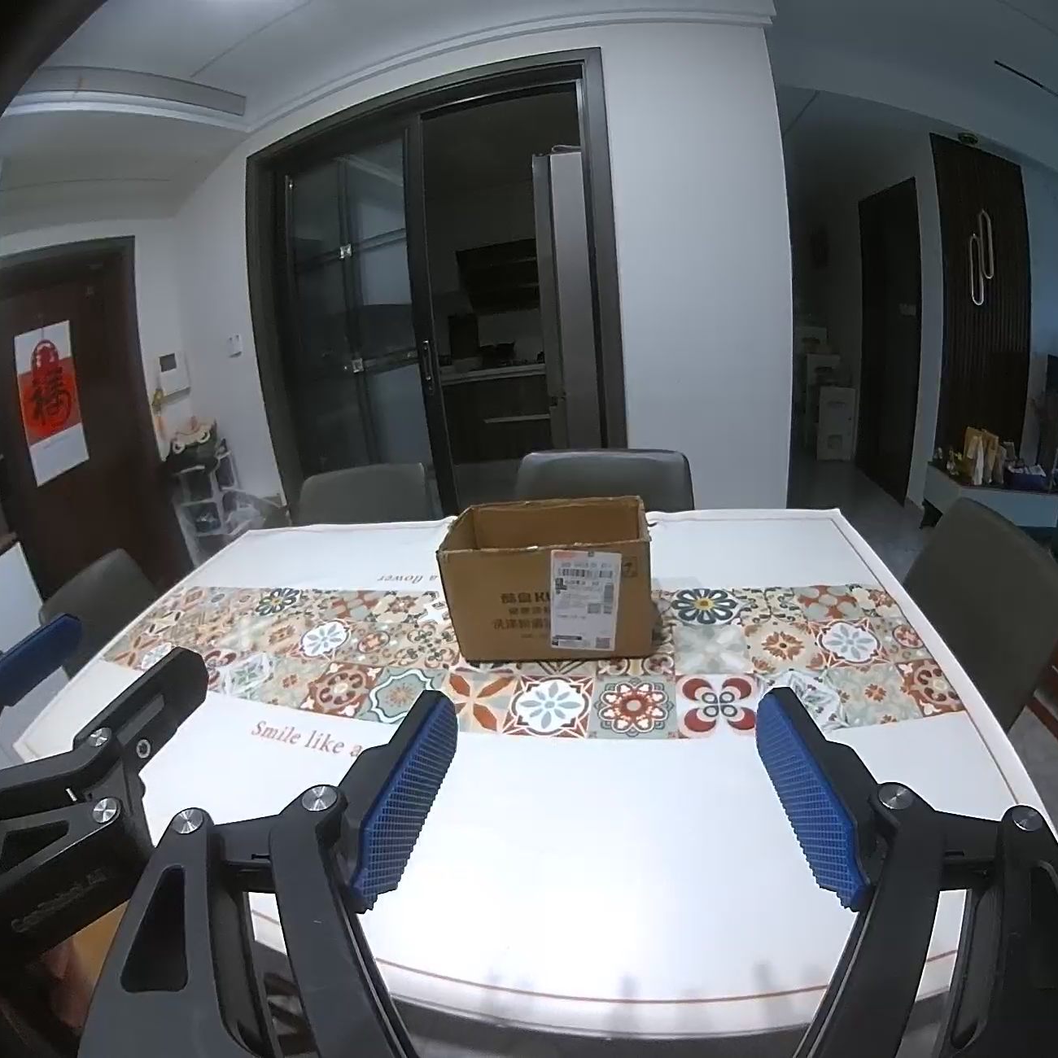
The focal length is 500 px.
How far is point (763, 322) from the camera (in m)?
1.48
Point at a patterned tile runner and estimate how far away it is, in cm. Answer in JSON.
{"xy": [360, 655], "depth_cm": 60.8}
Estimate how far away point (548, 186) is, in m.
1.50
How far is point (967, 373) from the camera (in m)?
2.04
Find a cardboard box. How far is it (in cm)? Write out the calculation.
Pixel: (504, 556)
Edges: (443, 583), (649, 576)
Apparent size = sqrt((649 - 443)**2 + (583 - 576)**2) = 206 px
Physical size ~ 22.5 cm
Depth = focal length * physical size / apparent size = 500 * 22.5 / 206 = 54.6 cm
